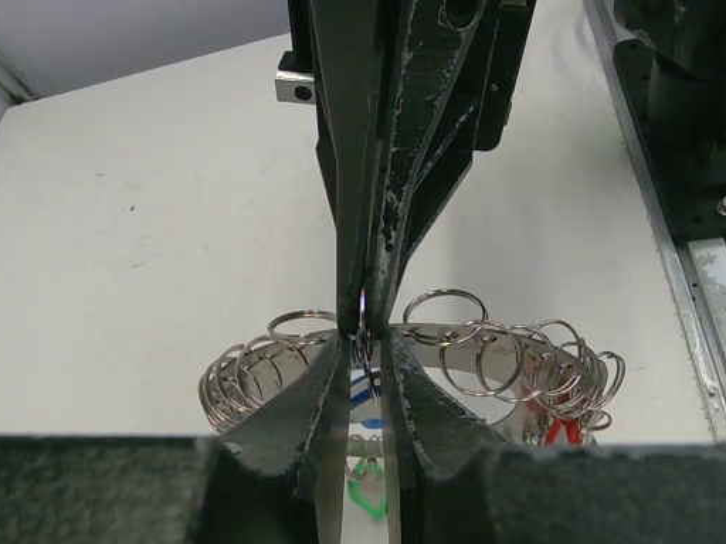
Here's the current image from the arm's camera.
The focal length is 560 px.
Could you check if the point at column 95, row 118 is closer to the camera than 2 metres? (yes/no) yes
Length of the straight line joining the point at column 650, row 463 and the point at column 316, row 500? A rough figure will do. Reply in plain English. roughly 0.05 metres
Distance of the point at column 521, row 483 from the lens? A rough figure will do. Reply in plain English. Roughly 0.03 metres from the viewpoint.
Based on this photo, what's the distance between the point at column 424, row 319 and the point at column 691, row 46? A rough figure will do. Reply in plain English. Looks like 0.22 metres.
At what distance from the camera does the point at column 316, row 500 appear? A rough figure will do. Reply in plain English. Looks like 0.07 metres.
